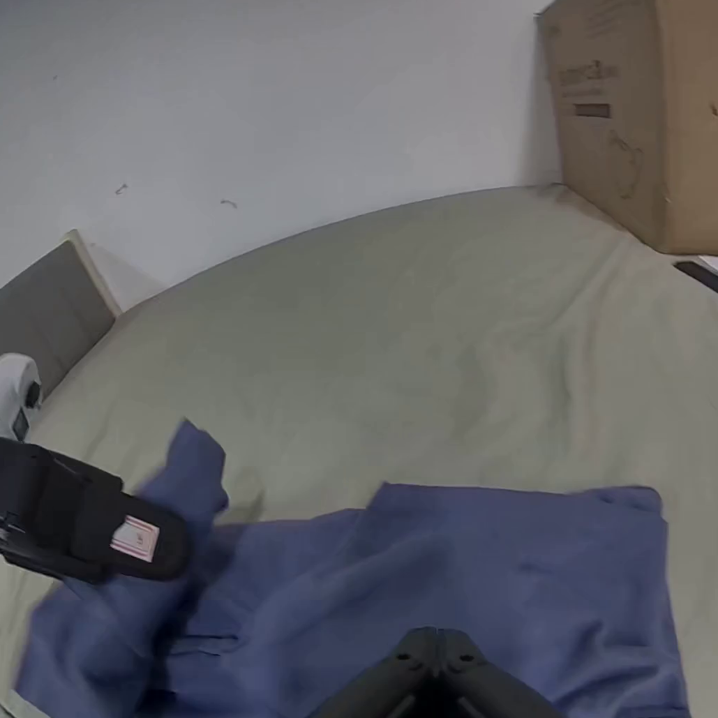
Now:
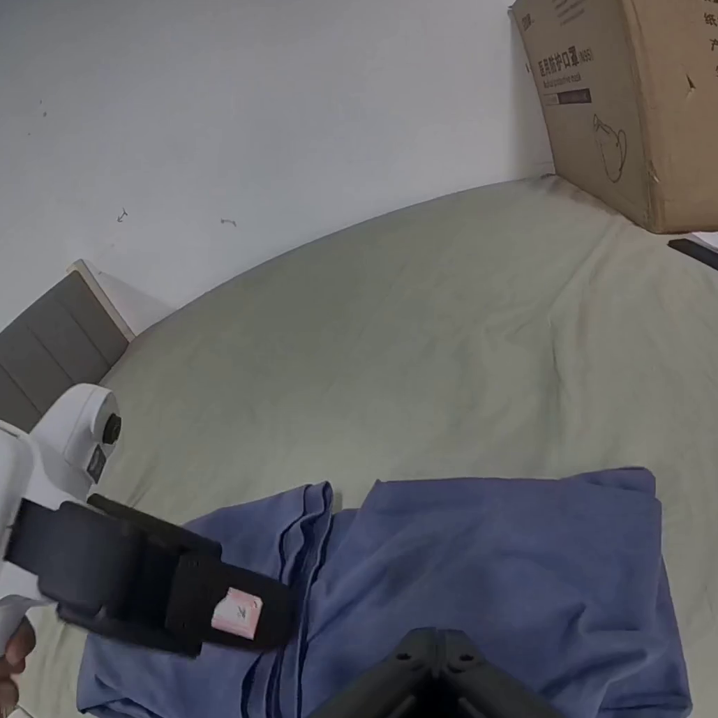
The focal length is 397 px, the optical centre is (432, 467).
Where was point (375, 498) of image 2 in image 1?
[381, 500]
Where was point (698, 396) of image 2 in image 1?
[701, 420]
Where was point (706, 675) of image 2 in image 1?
[702, 691]
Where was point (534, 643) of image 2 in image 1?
[547, 657]
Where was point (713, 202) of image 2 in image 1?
out of view
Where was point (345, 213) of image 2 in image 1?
[348, 205]
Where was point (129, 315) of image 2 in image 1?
[118, 291]
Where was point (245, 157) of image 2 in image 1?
[253, 139]
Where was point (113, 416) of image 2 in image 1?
moved
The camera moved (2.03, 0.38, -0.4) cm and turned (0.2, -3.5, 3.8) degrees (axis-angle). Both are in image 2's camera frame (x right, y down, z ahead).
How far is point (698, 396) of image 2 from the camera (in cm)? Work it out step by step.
Same point in image 1: (701, 420)
Lens distortion: too large to triangulate
Depth by eye: about 24.8 cm
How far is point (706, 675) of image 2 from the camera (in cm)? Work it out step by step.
Same point in image 1: (702, 691)
Lens distortion: too large to triangulate
Depth by eye: about 14.4 cm
